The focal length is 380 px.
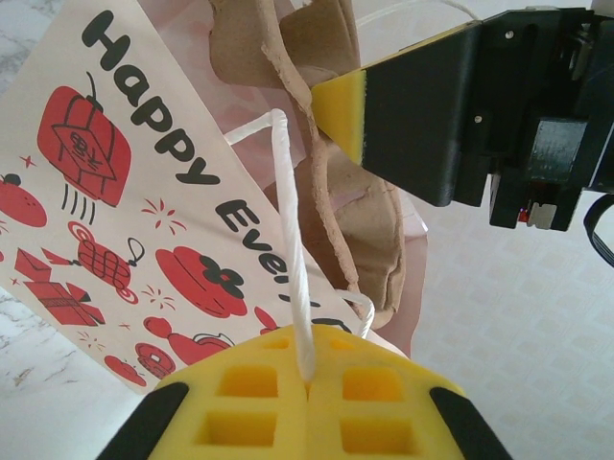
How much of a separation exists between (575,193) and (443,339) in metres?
0.596

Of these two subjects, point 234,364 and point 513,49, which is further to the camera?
point 513,49

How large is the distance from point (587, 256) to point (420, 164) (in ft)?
1.657

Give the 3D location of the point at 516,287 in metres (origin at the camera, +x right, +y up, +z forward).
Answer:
(0.317, -0.088, 0.560)

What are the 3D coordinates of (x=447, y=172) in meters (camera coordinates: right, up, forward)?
(0.050, 0.020, 0.131)

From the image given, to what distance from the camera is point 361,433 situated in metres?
0.058

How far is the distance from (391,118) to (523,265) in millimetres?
514

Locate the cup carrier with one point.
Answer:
[369,230]

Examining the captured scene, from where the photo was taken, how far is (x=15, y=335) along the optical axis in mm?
280

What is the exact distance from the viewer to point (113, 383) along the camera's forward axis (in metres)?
0.321

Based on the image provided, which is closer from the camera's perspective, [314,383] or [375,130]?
[314,383]

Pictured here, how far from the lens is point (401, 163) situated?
137 millimetres

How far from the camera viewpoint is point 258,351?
2.98 inches

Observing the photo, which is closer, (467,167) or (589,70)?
(589,70)

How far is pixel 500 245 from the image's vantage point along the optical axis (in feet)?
1.811

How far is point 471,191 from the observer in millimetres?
135

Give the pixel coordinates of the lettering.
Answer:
(158, 102)

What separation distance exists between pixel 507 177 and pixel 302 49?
12.8 centimetres

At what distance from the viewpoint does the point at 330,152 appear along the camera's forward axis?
160 millimetres
